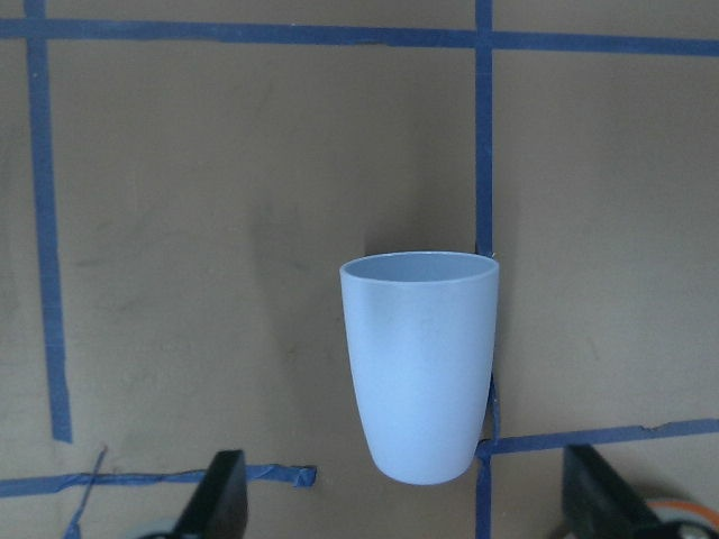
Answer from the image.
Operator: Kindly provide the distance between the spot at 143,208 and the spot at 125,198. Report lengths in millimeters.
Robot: 10 millimeters
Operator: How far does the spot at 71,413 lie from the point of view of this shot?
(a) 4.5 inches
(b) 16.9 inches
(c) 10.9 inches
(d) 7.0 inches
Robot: (c) 10.9 inches
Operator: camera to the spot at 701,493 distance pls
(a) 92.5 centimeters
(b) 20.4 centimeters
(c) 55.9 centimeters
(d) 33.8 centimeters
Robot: (d) 33.8 centimeters
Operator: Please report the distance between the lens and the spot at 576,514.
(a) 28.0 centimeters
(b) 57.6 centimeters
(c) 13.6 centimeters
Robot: (c) 13.6 centimeters
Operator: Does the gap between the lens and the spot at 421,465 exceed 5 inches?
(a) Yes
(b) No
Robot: (a) Yes
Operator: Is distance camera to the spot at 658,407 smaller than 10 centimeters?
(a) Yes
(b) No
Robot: (b) No
